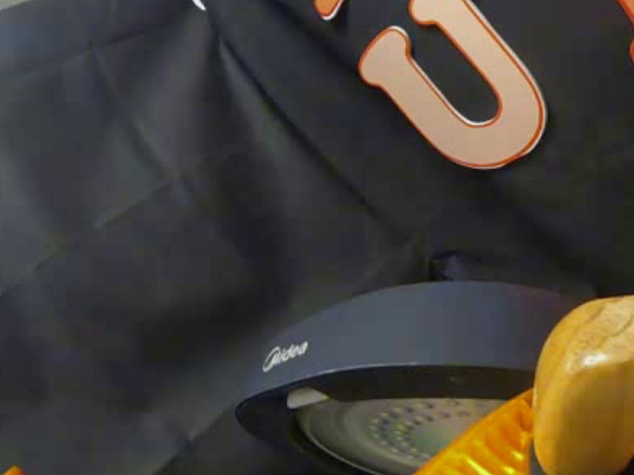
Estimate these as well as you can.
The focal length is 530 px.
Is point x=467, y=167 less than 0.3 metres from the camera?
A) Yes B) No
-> B
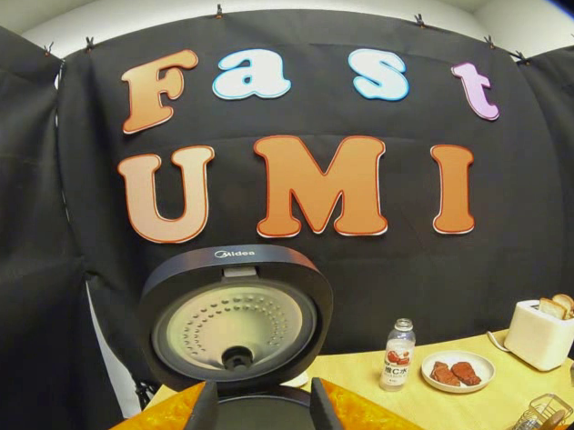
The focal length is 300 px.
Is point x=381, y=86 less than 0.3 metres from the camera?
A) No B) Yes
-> A
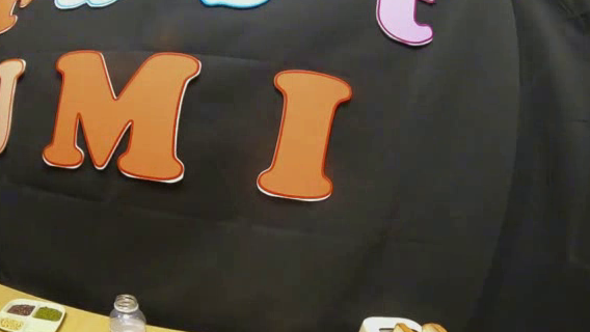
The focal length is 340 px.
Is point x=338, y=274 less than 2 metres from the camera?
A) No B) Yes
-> B
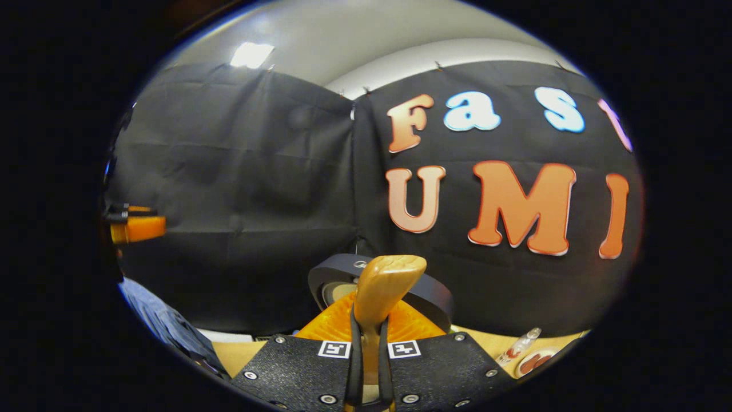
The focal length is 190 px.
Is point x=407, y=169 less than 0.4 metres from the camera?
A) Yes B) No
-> B
